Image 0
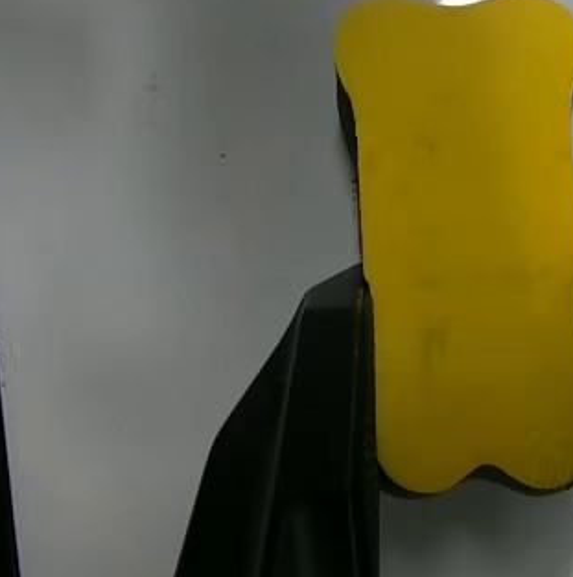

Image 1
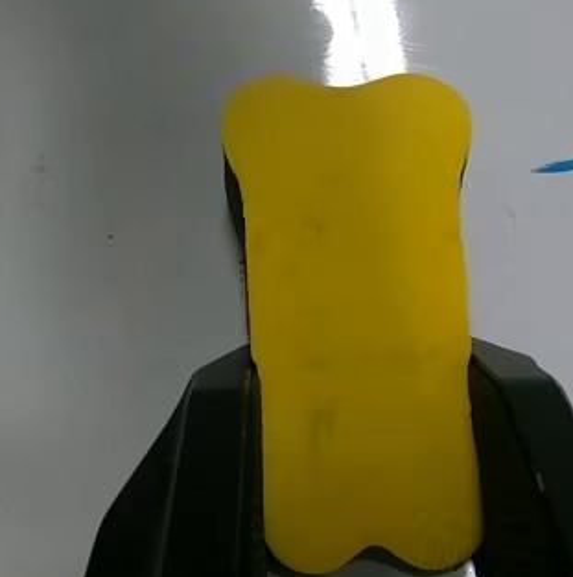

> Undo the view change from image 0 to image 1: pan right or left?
left
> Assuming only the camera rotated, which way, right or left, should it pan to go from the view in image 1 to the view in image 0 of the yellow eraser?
left
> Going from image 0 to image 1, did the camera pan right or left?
right
